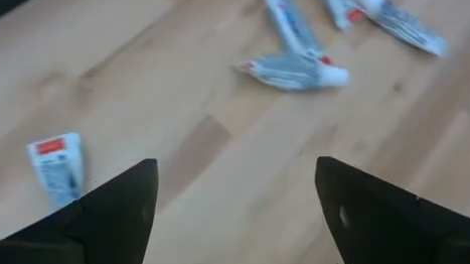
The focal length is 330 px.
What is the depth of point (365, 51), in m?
0.318
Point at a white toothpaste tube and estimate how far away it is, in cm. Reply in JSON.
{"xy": [55, 151], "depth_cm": 24.6}
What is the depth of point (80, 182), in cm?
23.5
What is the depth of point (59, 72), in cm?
28.1
